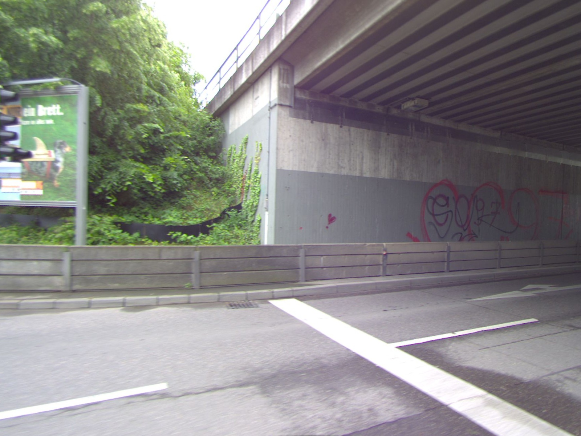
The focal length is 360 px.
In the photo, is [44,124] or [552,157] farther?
[552,157]

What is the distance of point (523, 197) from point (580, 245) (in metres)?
2.97

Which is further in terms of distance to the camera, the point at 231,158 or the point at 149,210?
the point at 231,158

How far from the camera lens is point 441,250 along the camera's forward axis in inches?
359

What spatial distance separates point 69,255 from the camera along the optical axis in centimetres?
641

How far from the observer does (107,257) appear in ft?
21.4

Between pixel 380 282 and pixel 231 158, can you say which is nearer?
pixel 380 282

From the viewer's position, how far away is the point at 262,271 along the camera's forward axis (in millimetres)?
7241

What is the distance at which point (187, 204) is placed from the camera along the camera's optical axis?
1234 cm

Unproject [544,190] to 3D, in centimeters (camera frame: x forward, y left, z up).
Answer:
(1496, -1114, 117)

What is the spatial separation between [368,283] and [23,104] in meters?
9.45

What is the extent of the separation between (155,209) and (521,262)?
452 inches

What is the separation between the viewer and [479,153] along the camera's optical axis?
43.2 feet

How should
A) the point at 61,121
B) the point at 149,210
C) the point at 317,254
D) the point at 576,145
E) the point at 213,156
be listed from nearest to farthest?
the point at 317,254 → the point at 61,121 → the point at 149,210 → the point at 213,156 → the point at 576,145

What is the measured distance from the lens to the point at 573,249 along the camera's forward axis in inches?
466

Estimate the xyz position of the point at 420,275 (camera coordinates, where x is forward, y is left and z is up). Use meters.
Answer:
(8.34, -3.12, -1.32)

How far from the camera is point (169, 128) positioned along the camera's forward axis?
488 inches

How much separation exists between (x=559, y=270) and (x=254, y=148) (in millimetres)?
9864

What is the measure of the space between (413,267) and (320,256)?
2660mm

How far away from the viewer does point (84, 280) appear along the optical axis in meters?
6.48

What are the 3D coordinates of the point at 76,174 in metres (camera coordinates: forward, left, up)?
(8.93, 5.10, 1.00)

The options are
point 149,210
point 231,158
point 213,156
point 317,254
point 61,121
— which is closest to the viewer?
point 317,254

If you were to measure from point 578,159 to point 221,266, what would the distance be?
17853mm
